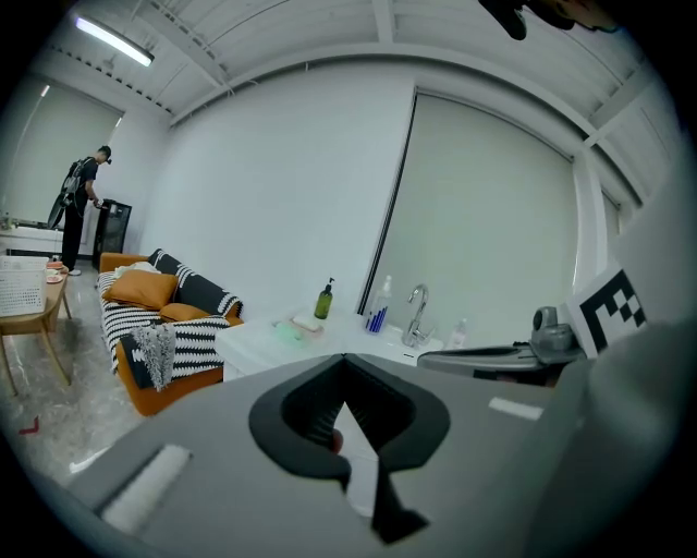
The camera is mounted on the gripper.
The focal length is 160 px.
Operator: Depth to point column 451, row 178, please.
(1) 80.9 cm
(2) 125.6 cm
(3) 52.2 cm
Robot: (1) 80.9 cm
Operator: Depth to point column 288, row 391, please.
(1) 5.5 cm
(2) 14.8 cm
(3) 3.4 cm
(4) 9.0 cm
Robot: (1) 5.5 cm
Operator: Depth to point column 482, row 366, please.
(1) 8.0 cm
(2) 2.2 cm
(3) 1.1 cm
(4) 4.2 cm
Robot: (1) 8.0 cm
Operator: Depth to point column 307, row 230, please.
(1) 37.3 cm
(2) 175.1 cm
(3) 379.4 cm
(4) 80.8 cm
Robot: (4) 80.8 cm
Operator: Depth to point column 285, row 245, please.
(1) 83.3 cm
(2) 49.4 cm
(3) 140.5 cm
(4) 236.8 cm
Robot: (1) 83.3 cm
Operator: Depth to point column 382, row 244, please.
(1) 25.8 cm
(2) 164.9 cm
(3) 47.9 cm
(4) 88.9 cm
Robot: (4) 88.9 cm
